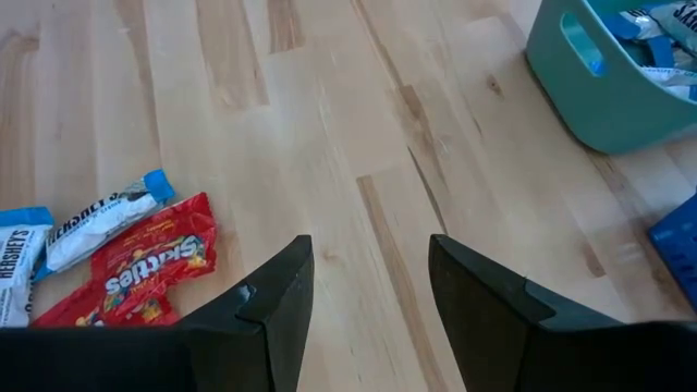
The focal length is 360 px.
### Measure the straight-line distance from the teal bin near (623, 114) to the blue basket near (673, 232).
approx. 7.5cm

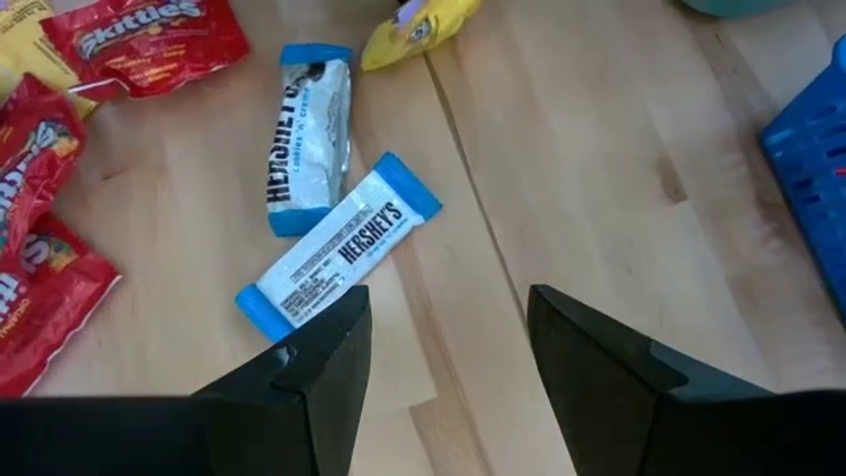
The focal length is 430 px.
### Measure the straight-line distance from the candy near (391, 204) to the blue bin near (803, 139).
approx. 15.9cm

